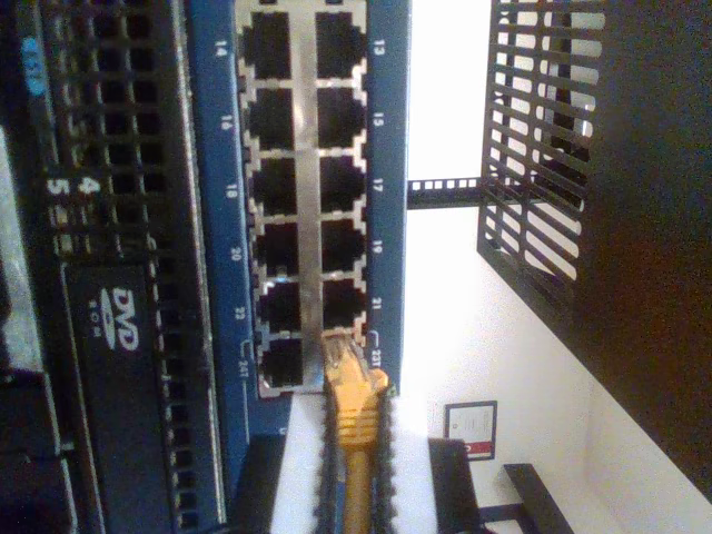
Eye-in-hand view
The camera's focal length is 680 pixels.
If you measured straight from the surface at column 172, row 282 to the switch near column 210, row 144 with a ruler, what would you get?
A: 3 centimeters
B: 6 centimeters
A

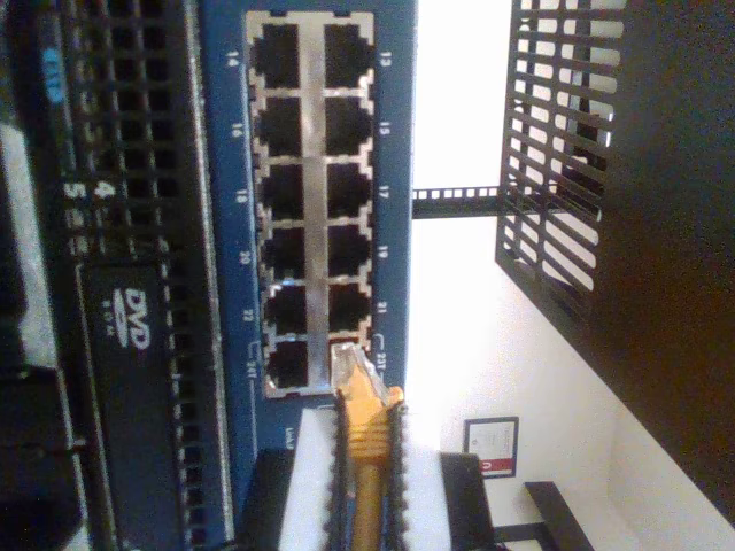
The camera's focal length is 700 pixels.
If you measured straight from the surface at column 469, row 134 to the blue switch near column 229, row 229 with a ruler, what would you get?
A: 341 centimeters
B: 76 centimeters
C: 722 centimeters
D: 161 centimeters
D

